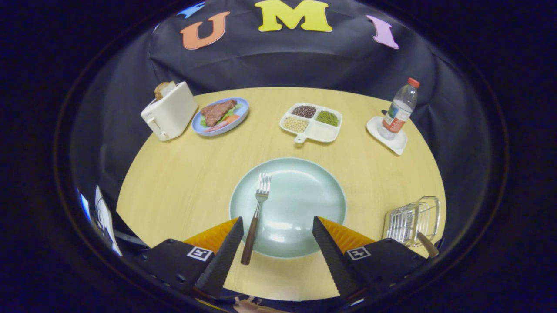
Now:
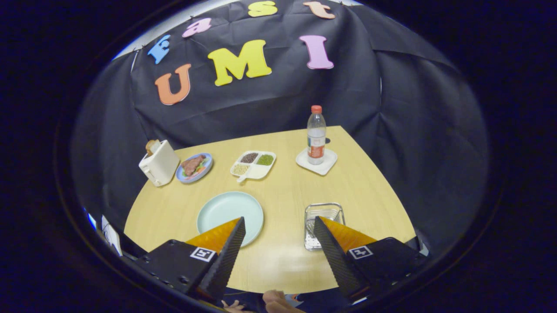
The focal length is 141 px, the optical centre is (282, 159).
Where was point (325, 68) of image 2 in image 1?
[391, 46]
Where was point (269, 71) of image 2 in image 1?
[329, 29]
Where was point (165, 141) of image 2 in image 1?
[182, 83]
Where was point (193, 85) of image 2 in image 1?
[229, 29]
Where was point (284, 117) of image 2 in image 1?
[337, 76]
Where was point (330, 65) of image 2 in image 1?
[396, 46]
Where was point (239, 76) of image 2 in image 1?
[291, 26]
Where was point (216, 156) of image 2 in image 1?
[252, 103]
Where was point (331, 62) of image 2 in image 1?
[397, 44]
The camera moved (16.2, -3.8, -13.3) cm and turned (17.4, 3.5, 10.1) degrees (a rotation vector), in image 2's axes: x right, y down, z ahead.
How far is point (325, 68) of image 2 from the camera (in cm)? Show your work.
Same point in image 1: (391, 46)
Lens distortion: too large to triangulate
Depth by eye: about 63.5 cm
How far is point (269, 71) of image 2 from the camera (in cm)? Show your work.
Same point in image 1: (329, 29)
Lens distortion: too large to triangulate
Depth by eye: about 65.9 cm
